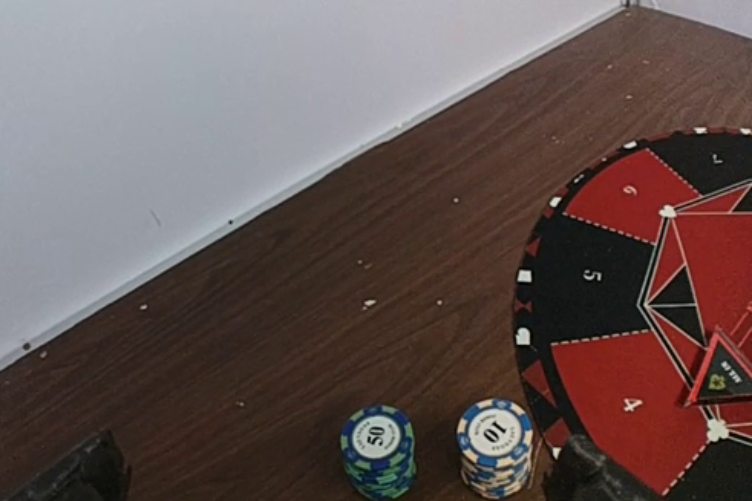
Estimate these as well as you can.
- Advance the TCP 30 cm along its approach direction: would it remain short of the small dark triangle marker seen at (726, 376)? Return a boolean.
= False
- sideways offset the small dark triangle marker seen at (726, 376) vs gripper
Measure in centimetres.
= right: 25.9
